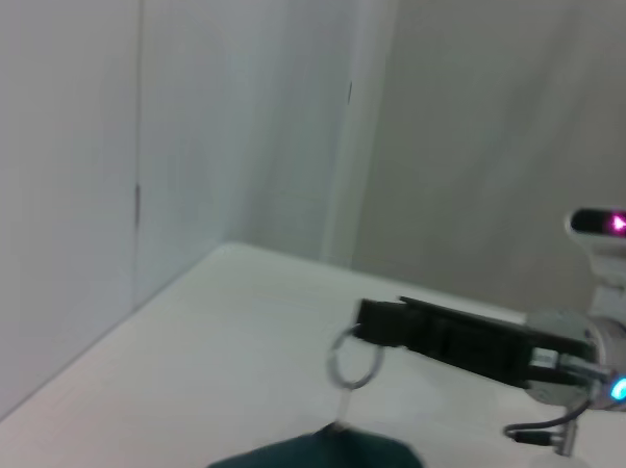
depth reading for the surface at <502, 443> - 579 mm
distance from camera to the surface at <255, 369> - 627 mm
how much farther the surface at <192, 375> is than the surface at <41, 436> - 91 mm
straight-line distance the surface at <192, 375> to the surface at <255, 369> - 62 mm
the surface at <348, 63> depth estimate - 1179 mm
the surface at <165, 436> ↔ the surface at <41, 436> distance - 97 mm
